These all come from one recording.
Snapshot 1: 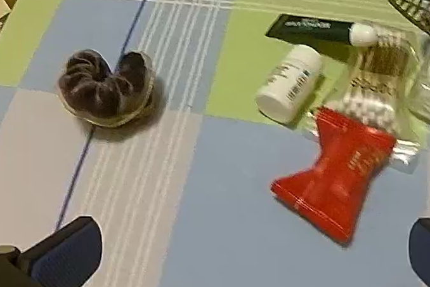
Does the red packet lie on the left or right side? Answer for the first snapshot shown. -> right
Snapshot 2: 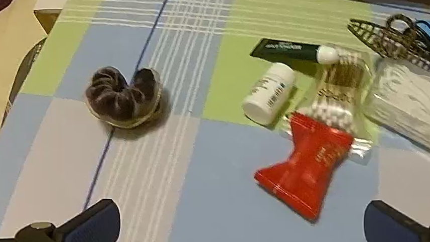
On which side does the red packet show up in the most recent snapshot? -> right
